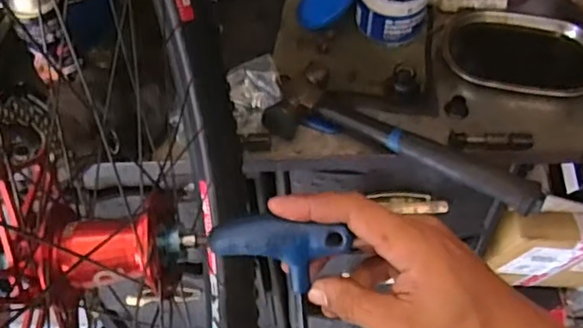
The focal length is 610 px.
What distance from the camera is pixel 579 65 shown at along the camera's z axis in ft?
3.31

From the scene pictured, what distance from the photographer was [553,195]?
989 millimetres

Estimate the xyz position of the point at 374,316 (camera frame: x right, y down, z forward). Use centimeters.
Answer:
(4.8, 8.8, 35.3)

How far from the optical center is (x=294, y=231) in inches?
14.24

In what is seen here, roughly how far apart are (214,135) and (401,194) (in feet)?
1.00

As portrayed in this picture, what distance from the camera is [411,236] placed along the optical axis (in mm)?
335

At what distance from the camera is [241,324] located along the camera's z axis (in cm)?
65.3

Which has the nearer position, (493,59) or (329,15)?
(329,15)

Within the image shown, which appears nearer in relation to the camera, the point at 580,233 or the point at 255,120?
the point at 255,120

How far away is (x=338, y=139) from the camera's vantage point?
30.47 inches

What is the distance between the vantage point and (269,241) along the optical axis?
363 mm

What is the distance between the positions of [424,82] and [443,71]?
4.5 centimetres

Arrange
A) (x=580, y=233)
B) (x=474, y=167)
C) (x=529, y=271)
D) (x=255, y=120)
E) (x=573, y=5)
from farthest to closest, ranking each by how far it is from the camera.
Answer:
(x=529, y=271)
(x=580, y=233)
(x=573, y=5)
(x=255, y=120)
(x=474, y=167)

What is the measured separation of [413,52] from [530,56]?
336 millimetres

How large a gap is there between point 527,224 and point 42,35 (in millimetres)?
854

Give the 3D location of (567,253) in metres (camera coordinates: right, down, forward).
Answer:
(0.507, 0.164, 1.103)

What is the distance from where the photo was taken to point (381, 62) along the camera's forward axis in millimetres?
852

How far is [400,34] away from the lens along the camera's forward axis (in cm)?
84.7

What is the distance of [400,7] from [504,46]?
395mm

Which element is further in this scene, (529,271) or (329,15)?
(529,271)

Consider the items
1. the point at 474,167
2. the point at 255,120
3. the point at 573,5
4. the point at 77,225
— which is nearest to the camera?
the point at 77,225

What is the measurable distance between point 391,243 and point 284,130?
0.45 meters

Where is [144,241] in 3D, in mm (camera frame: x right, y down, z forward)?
(-83, 44, 353)
